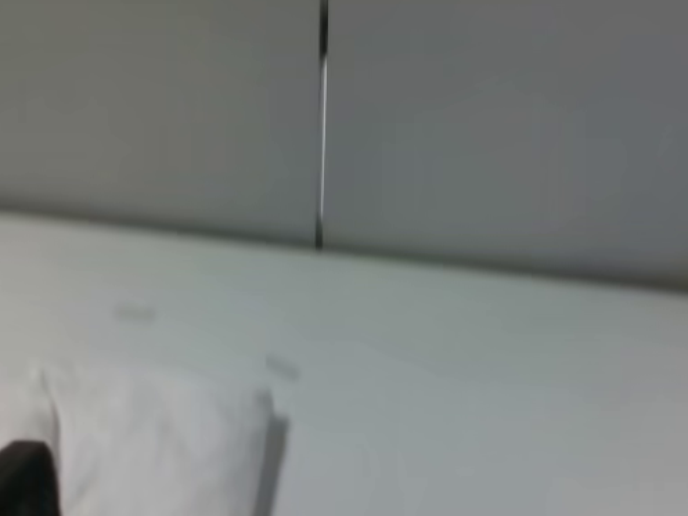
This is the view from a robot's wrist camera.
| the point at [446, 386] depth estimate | 59 cm |
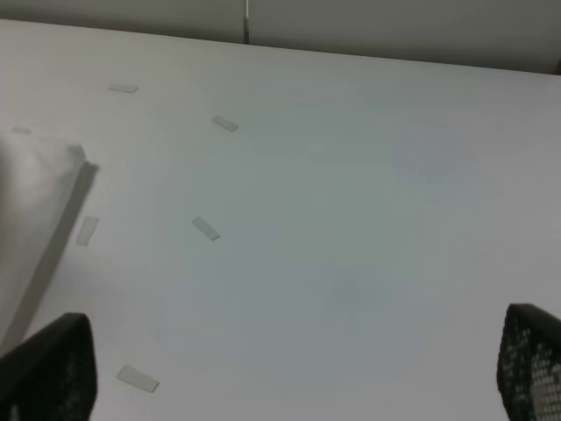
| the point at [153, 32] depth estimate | 68 cm |
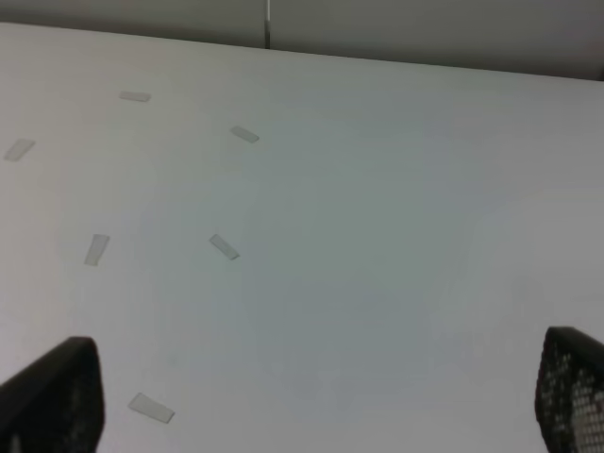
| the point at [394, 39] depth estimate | 65 cm |
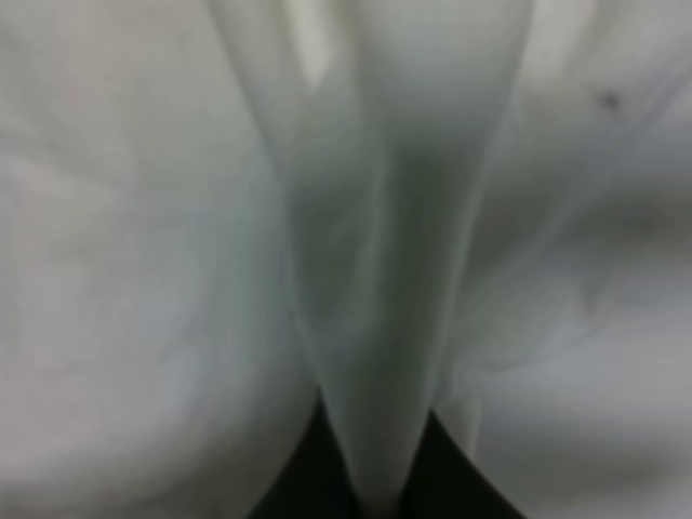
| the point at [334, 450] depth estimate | 9 cm |
